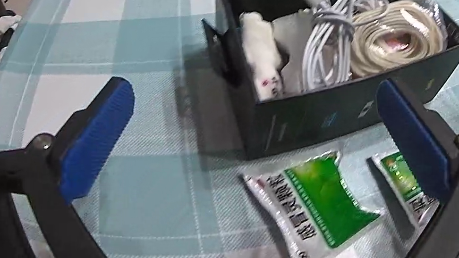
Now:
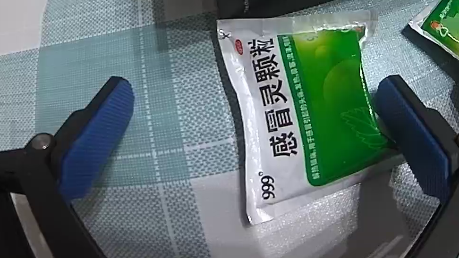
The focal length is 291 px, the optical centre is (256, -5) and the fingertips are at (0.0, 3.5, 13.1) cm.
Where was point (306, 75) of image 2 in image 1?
[309, 191]
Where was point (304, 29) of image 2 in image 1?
[302, 163]
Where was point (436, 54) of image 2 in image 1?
[383, 182]
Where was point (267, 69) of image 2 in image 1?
[284, 193]
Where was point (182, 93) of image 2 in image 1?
[219, 199]
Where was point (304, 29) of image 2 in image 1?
[303, 163]
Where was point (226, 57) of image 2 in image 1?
[255, 190]
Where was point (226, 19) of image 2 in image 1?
[251, 160]
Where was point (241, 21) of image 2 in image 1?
[262, 163]
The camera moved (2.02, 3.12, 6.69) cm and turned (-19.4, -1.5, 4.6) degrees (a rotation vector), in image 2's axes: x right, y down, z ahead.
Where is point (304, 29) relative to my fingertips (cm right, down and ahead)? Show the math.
Match in image 1: (302, 163)
Lens distortion: too large to triangulate
Depth by eye ≈ 11.8 cm
Right of the camera = (x - centre x) · depth / focal length = (304 - 256) · 11.8 / 291 = 1.9 cm
Down from the camera = (y - centre y) · depth / focal length = (29 - (-5)) · 11.8 / 291 = 1.4 cm
From the fingertips = (right, down, depth) - fingertips = (1.9, 1.4, 11.8) - (0.0, 3.5, 13.1) = (1.9, -2.1, -1.3) cm
Between the fingers? no
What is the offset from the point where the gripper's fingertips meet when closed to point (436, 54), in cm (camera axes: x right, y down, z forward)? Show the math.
Match in image 1: (383, 182)
Lens distortion: too large to triangulate
Depth by eye ≈ 12.2 cm
Right of the camera ≈ 9.0 cm
Down from the camera ≈ 3.0 cm
From the fingertips = (right, down, depth) - fingertips = (9.0, 3.0, 12.2) - (0.0, 3.5, 13.1) = (9.0, -0.5, -0.9) cm
Between the fingers? no
